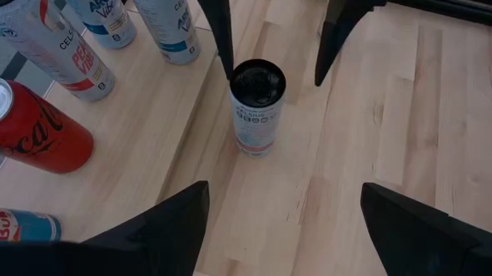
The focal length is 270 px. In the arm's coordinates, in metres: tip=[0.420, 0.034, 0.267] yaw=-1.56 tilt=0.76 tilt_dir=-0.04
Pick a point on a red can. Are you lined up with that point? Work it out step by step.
Red can: pixel (45, 140)
Going straight down, the gripper lands at: (266, 247)
Offset right in the image ≈ -0.223 m
Offset up in the image ≈ 0.088 m
Image right, in the arm's axes = (cos(yaw), sin(yaw)) = (cos(-1.56), sin(-1.56)) = (0.011, -1.000)
Image up, in the arm's axes = (-sin(yaw), cos(yaw)) = (1.000, 0.011)
Move = offset right × image right + offset up × image up = -0.223 × (0.011, -1.000) + 0.088 × (1.000, 0.011) = (0.086, 0.224) m
Target = tip + move = (0.420, 0.034) + (0.086, 0.224) = (0.506, 0.258) m
Length of the move = √(0.086² + 0.224²) = 0.240 m
Lined up (within 0.02 m)? 0.240 ≥ 0.02, so no
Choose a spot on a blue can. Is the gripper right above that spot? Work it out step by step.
Blue can: pixel (27, 226)
Going straight down, the gripper lands at: (266, 247)
Offset right in the image ≈ -0.239 m
Offset up in the image ≈ 0.011 m
Image right, in the arm's axes = (cos(yaw), sin(yaw)) = (cos(-1.56), sin(-1.56)) = (0.011, -1.000)
Image up, in the arm's axes = (-sin(yaw), cos(yaw)) = (1.000, 0.011)
Move = offset right × image right + offset up × image up = -0.239 × (0.011, -1.000) + 0.011 × (1.000, 0.011) = (0.008, 0.239) m
Target = tip + move = (0.420, 0.034) + (0.008, 0.239) = (0.428, 0.273) m
Length of the move = √(0.008² + 0.239²) = 0.239 m
Lined up (within 0.02 m)? 0.239 ≥ 0.02, so no
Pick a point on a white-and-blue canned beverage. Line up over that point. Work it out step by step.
White-and-blue canned beverage: pixel (165, 12)
Going straight down, the gripper lands at: (266, 247)
Offset right in the image ≈ -0.121 m
Offset up in the image ≈ 0.234 m
Image right, in the arm's axes = (cos(yaw), sin(yaw)) = (cos(-1.56), sin(-1.56)) = (0.011, -1.000)
Image up, in the arm's axes = (-sin(yaw), cos(yaw)) = (1.000, 0.011)
Move = offset right × image right + offset up × image up = -0.121 × (0.011, -1.000) + 0.234 × (1.000, 0.011) = (0.233, 0.124) m
Target = tip + move = (0.420, 0.034) + (0.233, 0.124) = (0.653, 0.158) m
Length of the move = √(0.233² + 0.124²) = 0.264 m
Lined up before the move (within 0.02 m)? 0.264 ≥ 0.02, so no
